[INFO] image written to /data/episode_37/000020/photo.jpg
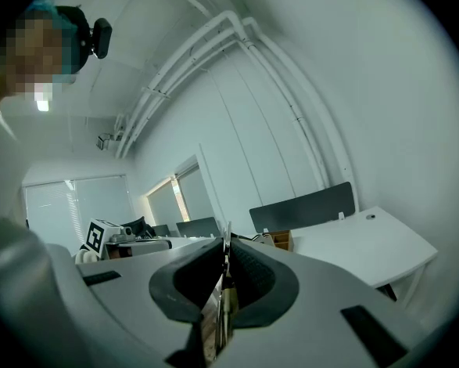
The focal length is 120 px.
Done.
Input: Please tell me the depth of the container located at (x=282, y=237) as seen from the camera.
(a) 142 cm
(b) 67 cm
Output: b
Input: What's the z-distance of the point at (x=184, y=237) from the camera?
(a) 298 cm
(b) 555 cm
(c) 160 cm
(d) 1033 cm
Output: c
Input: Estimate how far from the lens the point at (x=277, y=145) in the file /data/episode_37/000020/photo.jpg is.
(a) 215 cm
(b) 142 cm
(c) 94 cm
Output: c
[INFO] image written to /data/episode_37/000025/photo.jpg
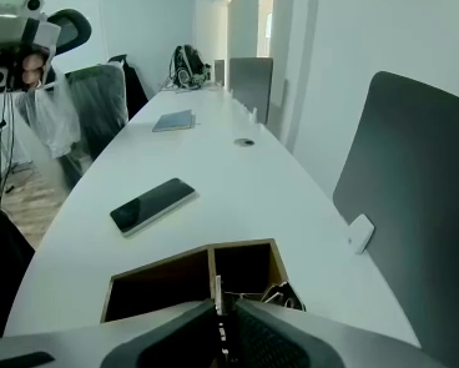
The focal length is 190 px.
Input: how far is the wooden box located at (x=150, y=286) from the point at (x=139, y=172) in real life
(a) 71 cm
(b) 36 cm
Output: b
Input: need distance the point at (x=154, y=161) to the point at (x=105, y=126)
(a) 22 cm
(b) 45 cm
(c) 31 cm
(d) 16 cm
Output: b
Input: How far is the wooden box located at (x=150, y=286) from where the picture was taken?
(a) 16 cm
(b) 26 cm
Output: a
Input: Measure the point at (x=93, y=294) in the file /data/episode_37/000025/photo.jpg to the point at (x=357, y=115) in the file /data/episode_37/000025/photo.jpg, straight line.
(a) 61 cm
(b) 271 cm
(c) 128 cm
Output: a
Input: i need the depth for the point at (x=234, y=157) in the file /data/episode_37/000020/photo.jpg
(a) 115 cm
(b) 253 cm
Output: a
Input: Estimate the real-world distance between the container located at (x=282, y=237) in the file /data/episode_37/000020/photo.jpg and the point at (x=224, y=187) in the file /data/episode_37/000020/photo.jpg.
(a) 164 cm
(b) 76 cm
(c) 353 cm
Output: b
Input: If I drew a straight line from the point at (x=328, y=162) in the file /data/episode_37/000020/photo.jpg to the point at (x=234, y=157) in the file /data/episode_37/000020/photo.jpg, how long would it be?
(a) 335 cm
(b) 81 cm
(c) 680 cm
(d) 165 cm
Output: b
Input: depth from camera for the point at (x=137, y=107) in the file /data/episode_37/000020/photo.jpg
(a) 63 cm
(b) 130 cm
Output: b
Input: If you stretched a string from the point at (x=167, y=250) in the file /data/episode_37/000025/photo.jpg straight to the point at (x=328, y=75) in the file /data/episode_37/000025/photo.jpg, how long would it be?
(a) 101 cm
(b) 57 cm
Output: b
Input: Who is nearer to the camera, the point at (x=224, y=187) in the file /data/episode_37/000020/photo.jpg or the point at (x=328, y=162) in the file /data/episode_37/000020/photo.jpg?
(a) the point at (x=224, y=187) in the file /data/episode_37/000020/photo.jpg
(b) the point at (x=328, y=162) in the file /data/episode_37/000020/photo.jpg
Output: b
